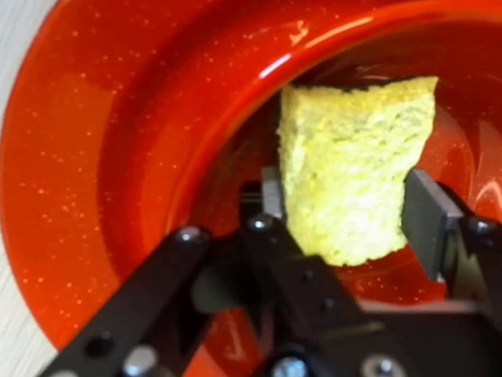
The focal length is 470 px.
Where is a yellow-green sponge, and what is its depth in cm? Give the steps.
Position in the image: (355, 165)
Endpoints: (356, 88), (367, 261)
Size in the image = sqrt((367 - 356)**2 + (261 - 88)**2) = 173 px
Actual size ~ 6.3 cm
Distance from the camera = focal length * actual size / size in the image = 470 * 6.3 / 173 = 17.1 cm
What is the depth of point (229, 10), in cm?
16.5
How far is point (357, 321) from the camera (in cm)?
8.6
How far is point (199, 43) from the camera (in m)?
0.169
